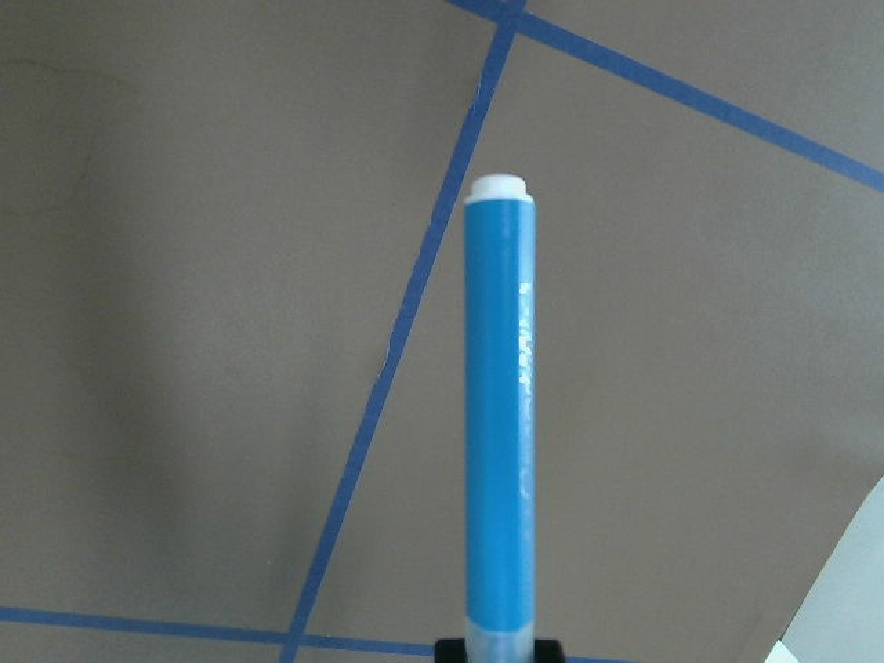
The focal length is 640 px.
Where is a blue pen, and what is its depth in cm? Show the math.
Pixel: (499, 213)
Opposite edges: (468, 418), (534, 418)
Size in the image = 534 - 468 = 66 px
True size ≈ 1.4 cm
Distance = focal length * true size / size in the image = 640 * 1.4 / 66 = 13.6 cm
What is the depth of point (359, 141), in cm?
32.6
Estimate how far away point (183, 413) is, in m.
0.359
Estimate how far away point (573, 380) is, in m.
0.409
